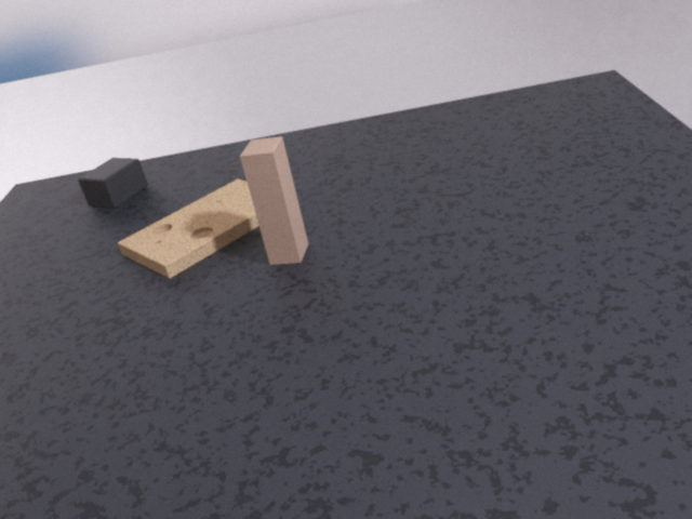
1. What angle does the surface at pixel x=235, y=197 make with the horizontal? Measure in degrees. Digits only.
0
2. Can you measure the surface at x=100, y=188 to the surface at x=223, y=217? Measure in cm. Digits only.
16
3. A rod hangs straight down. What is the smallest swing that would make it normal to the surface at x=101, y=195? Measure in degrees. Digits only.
90
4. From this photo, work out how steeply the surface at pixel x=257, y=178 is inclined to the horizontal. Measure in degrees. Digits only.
90
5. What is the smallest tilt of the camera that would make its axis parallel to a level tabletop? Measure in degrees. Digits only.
30
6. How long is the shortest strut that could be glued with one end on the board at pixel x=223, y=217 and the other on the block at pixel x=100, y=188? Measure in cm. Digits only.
9
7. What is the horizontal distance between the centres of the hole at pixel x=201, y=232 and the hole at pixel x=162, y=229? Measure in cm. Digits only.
4
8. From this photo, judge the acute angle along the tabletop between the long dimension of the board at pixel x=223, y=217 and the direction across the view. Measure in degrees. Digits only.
45
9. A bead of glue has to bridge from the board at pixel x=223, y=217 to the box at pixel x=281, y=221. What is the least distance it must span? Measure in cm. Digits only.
4
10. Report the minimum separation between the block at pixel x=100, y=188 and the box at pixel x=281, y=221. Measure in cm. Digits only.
21
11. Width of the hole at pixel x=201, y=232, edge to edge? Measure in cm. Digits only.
2
